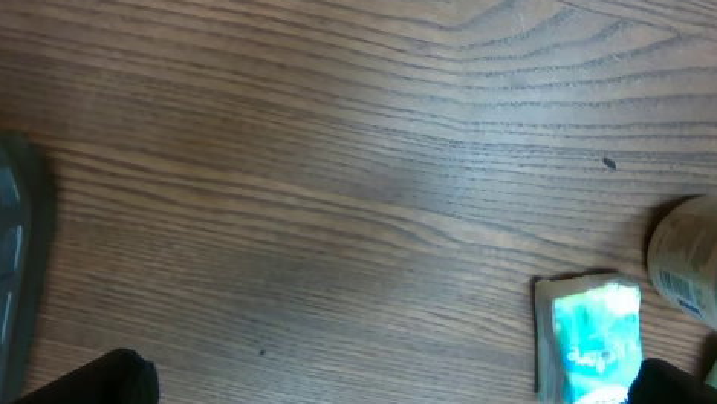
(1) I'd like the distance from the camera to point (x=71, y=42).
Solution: 10.3 in
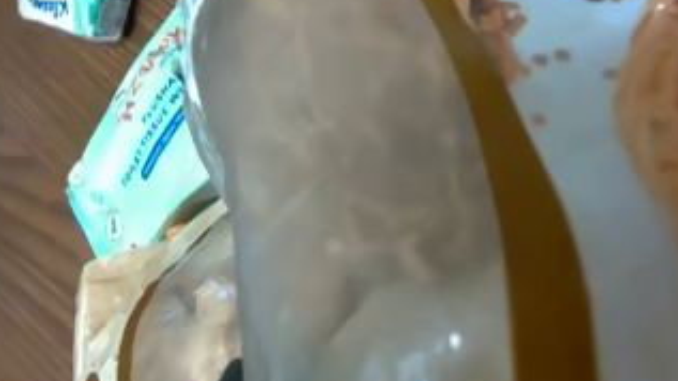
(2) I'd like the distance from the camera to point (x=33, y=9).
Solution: 11.8 in
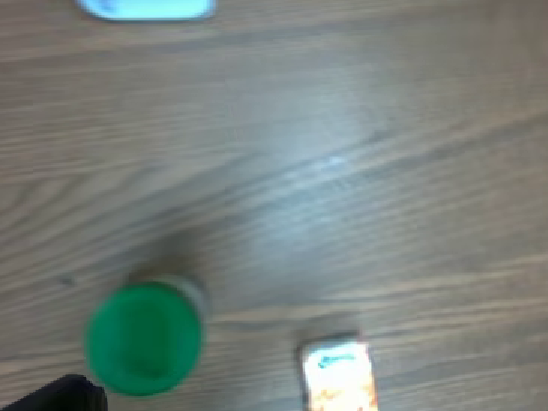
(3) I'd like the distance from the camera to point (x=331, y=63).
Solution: 15.2 in
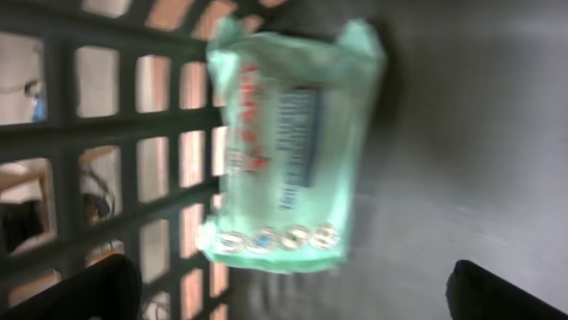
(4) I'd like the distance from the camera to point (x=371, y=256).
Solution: 7.2 in
